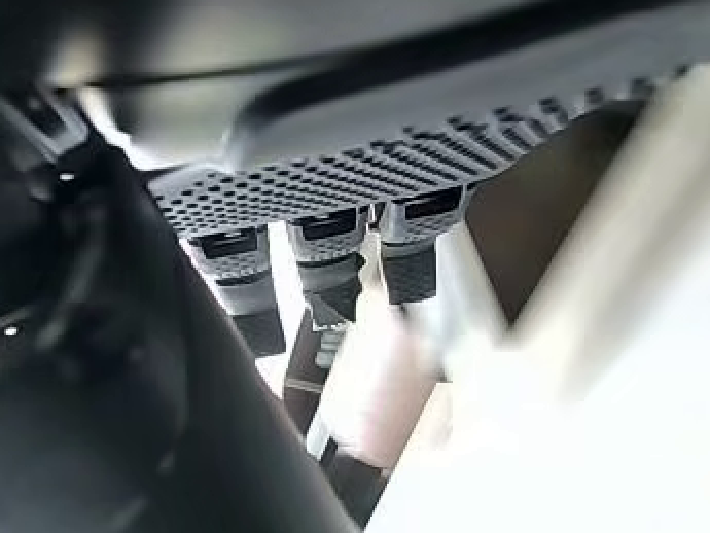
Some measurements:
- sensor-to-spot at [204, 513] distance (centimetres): 7
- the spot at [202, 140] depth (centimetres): 7
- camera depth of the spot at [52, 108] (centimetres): 6
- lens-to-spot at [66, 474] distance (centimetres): 6
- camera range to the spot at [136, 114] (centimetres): 6
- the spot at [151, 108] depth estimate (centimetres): 6
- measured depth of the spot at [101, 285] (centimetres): 6
